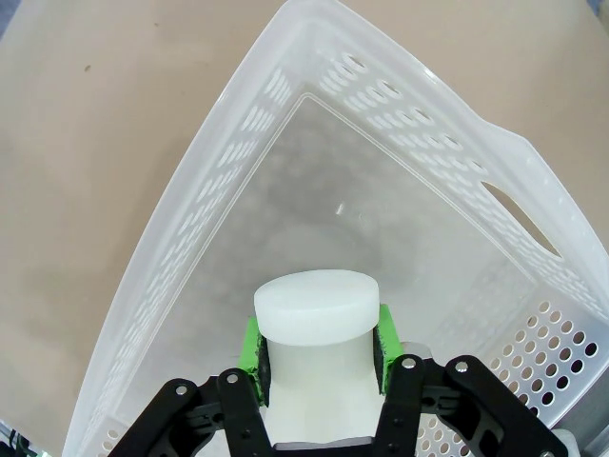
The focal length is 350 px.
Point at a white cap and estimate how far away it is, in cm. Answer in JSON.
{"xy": [320, 307], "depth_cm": 12.0}
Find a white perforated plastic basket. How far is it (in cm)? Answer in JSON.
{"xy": [335, 156], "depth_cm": 15.4}
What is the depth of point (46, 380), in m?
0.20
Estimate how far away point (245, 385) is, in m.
0.10
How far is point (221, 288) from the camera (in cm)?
17.3
